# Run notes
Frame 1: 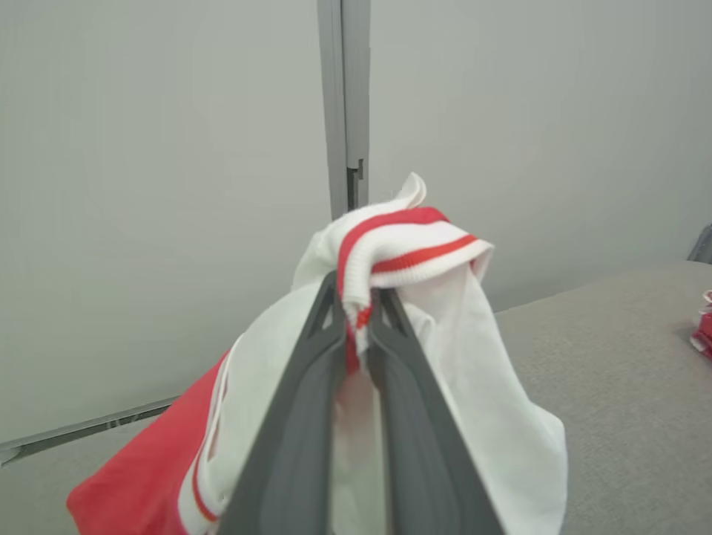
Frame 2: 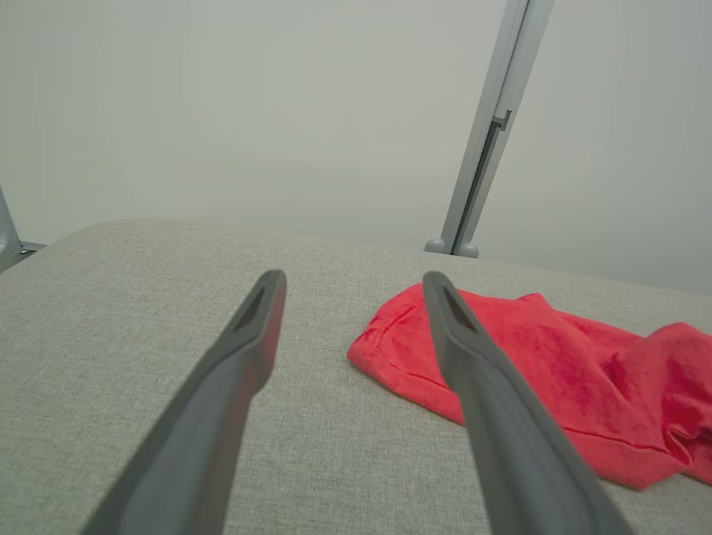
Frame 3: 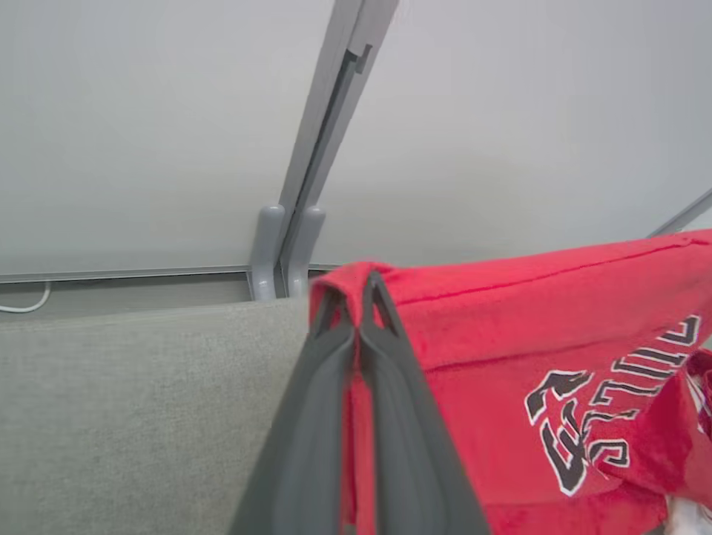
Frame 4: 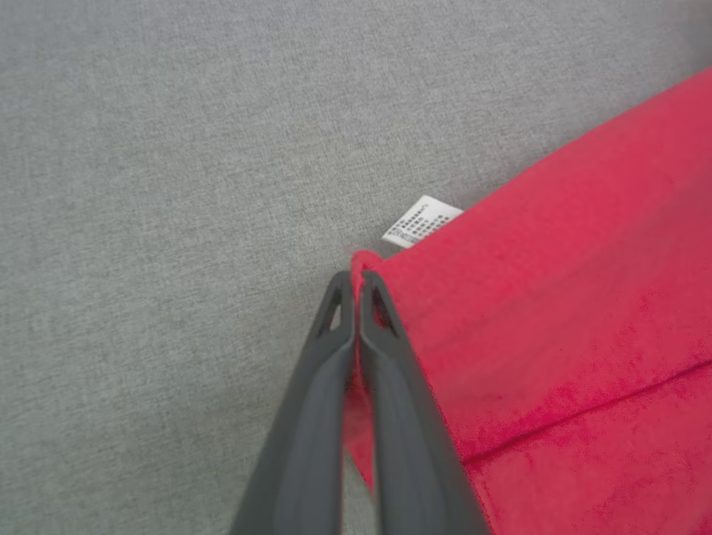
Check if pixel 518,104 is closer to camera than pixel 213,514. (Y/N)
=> N
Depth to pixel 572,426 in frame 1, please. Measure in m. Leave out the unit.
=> 0.351
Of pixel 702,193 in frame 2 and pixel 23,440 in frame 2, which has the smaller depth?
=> pixel 23,440 in frame 2
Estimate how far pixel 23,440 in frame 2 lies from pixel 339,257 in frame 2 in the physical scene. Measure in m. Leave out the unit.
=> 0.287
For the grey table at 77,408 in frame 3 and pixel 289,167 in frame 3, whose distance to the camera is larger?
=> pixel 289,167 in frame 3
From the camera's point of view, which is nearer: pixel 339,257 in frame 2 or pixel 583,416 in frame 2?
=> pixel 583,416 in frame 2
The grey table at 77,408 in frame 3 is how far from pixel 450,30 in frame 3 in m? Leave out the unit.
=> 0.516
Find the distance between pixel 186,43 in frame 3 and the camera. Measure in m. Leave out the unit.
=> 0.380
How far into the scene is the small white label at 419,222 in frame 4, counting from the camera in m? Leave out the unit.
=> 0.171
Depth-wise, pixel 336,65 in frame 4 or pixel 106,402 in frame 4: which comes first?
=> pixel 106,402 in frame 4
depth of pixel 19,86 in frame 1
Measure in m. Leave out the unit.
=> 0.423
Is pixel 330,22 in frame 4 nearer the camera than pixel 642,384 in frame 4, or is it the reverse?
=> pixel 642,384 in frame 4
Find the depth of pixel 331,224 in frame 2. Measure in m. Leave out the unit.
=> 0.786
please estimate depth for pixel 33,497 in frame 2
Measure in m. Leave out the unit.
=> 0.177
